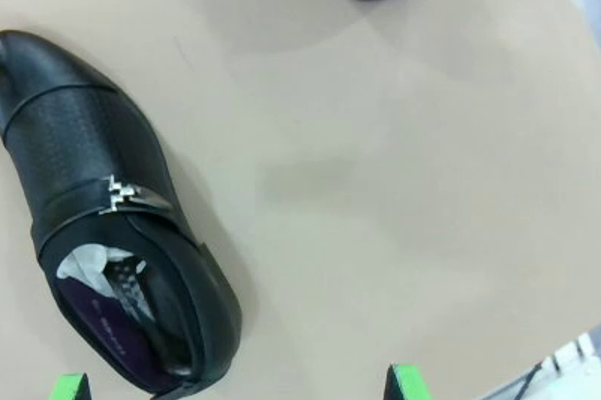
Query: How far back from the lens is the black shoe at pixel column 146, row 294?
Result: Roughly 30.9 centimetres from the viewpoint.
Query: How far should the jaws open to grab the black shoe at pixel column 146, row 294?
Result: About 9.0 centimetres.
